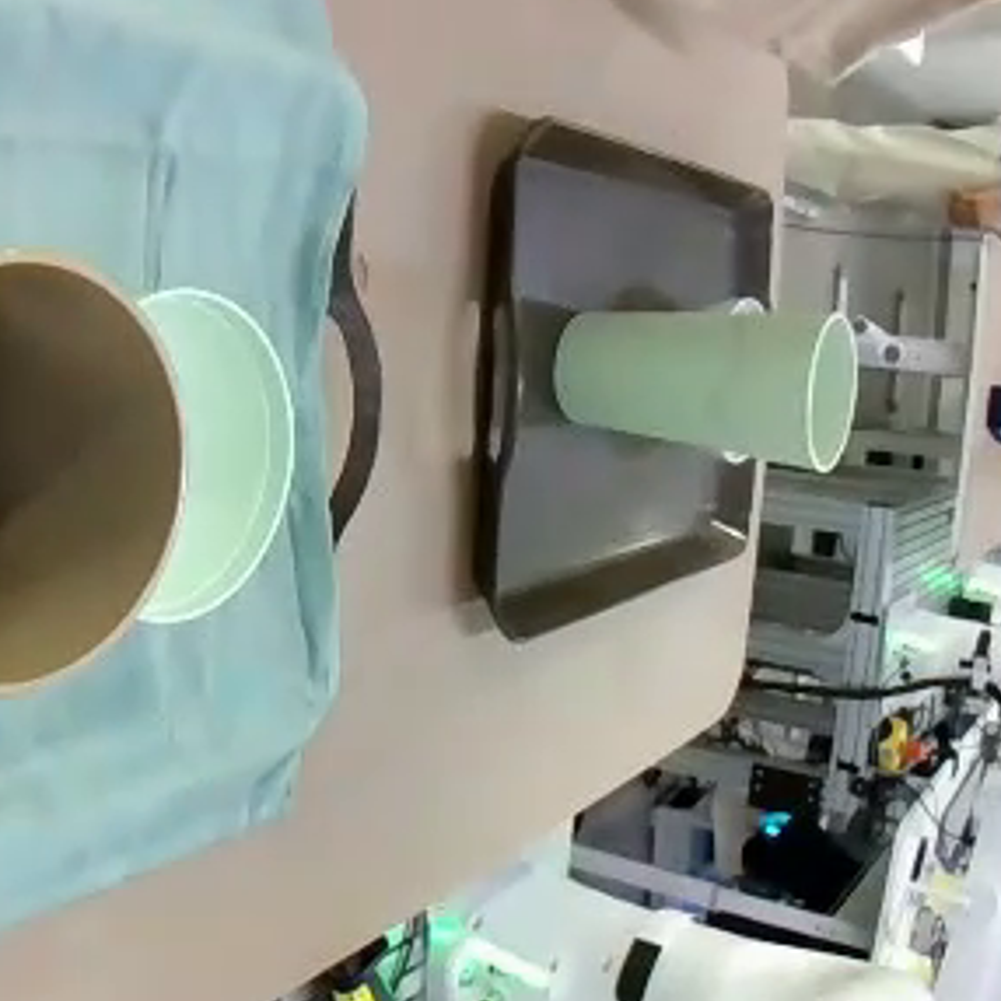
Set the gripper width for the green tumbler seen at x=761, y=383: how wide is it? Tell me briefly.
Around 7.6cm, I'd say.
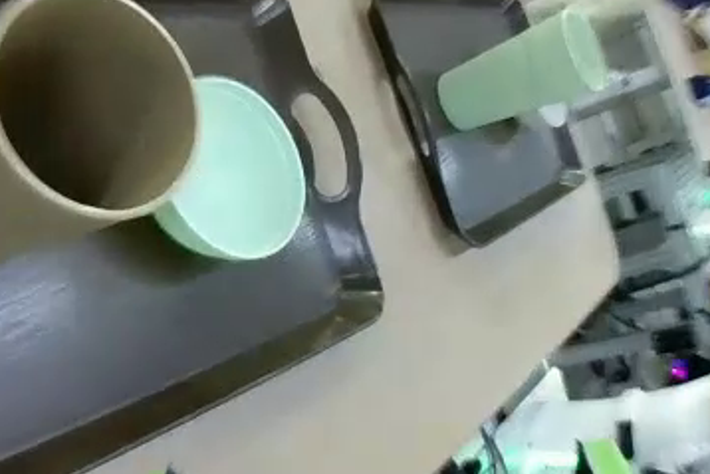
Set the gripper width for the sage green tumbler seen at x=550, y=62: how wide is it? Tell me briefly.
Around 7.3cm, I'd say.
